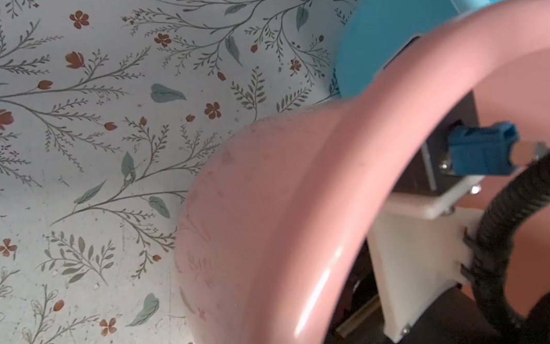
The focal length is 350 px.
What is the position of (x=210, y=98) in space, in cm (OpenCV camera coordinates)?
(-6.3, -6.6, 33.5)

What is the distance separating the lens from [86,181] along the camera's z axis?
0.915ft

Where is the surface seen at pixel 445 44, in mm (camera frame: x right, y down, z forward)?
(36, -25, 77)

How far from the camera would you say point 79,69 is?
30.1 cm

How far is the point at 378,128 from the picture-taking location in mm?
71

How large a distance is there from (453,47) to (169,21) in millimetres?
323

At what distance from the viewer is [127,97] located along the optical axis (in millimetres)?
309

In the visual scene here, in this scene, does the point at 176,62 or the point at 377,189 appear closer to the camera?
the point at 377,189

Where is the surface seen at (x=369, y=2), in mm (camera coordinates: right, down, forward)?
(80, -135, 304)

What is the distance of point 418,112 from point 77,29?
1.100 feet

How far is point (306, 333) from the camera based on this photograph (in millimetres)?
66

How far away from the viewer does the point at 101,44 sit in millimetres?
314

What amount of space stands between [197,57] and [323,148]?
0.977 feet

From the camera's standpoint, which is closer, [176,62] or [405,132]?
[405,132]

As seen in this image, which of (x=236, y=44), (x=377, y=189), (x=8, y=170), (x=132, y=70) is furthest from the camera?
(x=236, y=44)

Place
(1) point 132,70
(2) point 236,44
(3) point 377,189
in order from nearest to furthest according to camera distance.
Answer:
1. (3) point 377,189
2. (1) point 132,70
3. (2) point 236,44

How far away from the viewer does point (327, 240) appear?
0.07 metres

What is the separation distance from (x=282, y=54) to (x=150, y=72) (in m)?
0.14

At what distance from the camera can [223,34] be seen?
0.36 metres

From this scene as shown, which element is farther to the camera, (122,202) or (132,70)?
(132,70)

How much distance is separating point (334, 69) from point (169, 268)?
25.9 cm

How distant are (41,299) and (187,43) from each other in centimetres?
24.3

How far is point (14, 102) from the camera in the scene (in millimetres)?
277
